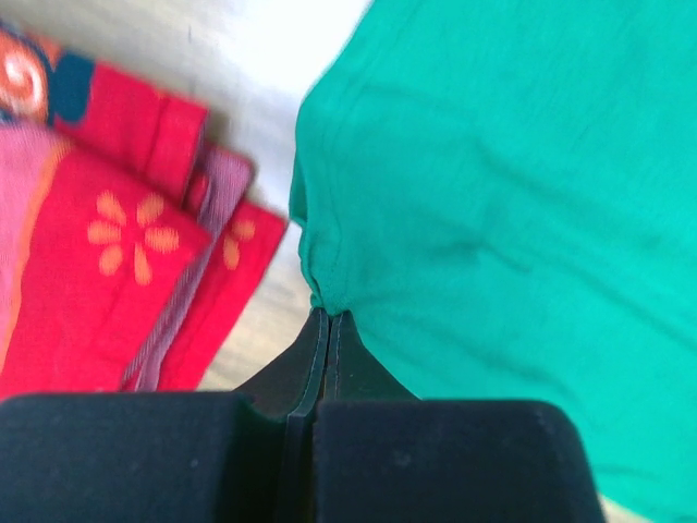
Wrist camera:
Of the spot at pixel (102, 161) and the spot at pixel (565, 366), the camera is closer to the spot at pixel (102, 161).
Of the spot at pixel (87, 467) and the green t-shirt @ (512, 218), the shallower in depth is the spot at pixel (87, 467).
Between the spot at pixel (313, 104) and the green t-shirt @ (512, 218), the distance is 4.9in.
Relative to the camera, the spot at pixel (362, 170) sits at a depth of 9.0in.
The distance separating the spot at pixel (565, 366) and the spot at pixel (102, 161) is roughly 11.2in.
In this photo, of the spot at pixel (313, 104) and the spot at pixel (557, 352), the one closer to the camera is the spot at pixel (313, 104).
The spot at pixel (145, 31) appears at a camera distance of 8.5in.
Going straight from the spot at pixel (362, 170) to the spot at pixel (87, 467) covers 8.3in.
